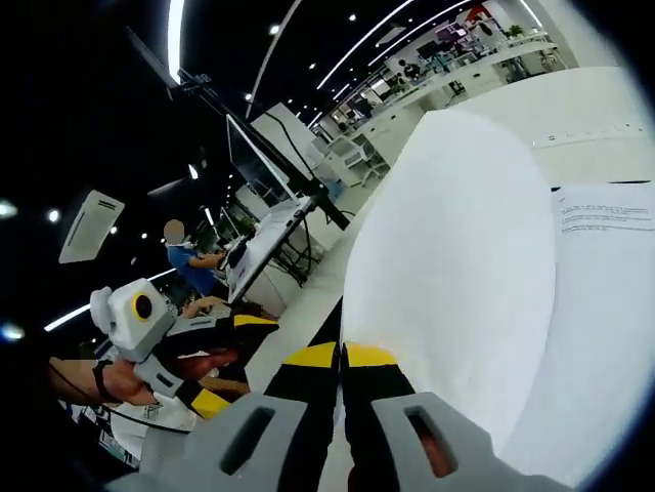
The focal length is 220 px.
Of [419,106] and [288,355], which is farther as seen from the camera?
[419,106]

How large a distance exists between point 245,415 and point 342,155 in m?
3.42

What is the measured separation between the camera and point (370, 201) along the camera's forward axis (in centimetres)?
55.0

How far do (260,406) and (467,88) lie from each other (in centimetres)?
239.3

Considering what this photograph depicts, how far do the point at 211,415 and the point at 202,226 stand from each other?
5412 millimetres

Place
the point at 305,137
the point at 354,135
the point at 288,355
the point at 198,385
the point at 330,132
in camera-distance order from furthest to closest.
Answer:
the point at 330,132 → the point at 305,137 → the point at 354,135 → the point at 288,355 → the point at 198,385

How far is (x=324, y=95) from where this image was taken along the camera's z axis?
14.661ft

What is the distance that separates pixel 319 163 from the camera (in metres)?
3.79

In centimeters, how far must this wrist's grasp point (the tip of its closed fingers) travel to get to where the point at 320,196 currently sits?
48.3

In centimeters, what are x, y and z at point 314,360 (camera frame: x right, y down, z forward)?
(-0.9, 4.9, 8.8)

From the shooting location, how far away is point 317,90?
14.307 feet

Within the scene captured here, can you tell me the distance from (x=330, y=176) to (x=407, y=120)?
216.5 cm

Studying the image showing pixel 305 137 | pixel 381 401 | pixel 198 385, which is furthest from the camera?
pixel 305 137

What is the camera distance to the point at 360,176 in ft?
10.79

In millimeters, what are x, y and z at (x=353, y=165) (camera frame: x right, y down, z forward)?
(273, -1298, 3118)

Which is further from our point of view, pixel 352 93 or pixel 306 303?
pixel 352 93

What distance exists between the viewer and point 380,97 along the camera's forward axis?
4.35 m

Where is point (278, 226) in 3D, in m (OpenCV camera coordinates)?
(-0.119, -0.052, 0.440)

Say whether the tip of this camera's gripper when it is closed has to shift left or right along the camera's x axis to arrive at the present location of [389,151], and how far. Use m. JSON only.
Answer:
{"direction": "right", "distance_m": 0.679}

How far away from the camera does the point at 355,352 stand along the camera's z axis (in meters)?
0.10

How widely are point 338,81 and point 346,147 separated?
306.5 cm

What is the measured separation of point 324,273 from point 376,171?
2971 millimetres

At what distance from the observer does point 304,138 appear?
412.9 cm

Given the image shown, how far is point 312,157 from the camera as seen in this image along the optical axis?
3.76 m

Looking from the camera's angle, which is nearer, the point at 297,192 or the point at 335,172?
the point at 297,192

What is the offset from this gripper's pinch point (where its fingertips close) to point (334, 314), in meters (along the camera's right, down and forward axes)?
(-0.006, 0.036, 0.201)

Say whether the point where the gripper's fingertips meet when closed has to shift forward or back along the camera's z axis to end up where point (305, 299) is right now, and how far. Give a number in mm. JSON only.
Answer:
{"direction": "forward", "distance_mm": 307}
